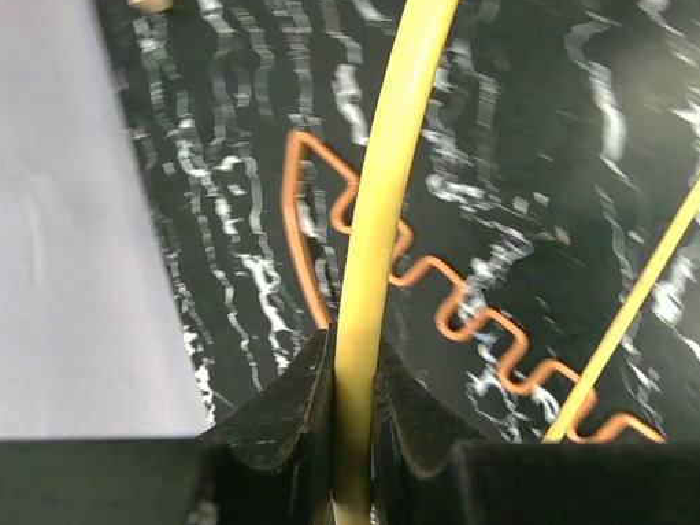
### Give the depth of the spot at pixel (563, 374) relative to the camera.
30.7 centimetres

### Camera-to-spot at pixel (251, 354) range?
41.9 centimetres

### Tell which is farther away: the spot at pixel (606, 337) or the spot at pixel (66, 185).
the spot at pixel (66, 185)

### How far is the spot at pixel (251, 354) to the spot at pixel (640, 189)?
29.1 centimetres

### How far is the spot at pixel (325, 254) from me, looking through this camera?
37.2 centimetres

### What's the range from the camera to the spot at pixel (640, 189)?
27.5 centimetres

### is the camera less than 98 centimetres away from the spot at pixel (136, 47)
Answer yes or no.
yes

